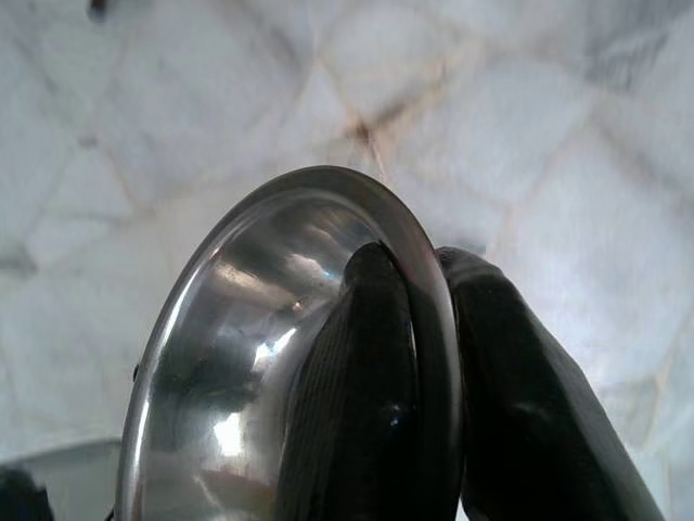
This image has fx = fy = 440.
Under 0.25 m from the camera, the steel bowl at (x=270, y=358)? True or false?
True
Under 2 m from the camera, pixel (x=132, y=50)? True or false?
True
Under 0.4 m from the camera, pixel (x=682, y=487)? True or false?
False
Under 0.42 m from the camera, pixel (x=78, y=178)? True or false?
False
